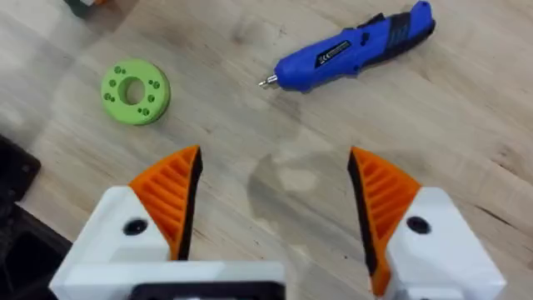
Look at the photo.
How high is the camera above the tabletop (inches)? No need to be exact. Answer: about 16 inches
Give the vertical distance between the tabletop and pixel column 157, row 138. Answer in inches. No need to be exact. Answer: about 0 inches
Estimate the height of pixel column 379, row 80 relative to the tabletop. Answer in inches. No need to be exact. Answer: about 0 inches
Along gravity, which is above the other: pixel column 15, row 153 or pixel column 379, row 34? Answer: pixel column 379, row 34
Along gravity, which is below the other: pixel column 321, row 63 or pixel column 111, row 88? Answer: pixel column 111, row 88
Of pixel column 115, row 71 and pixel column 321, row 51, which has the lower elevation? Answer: pixel column 115, row 71
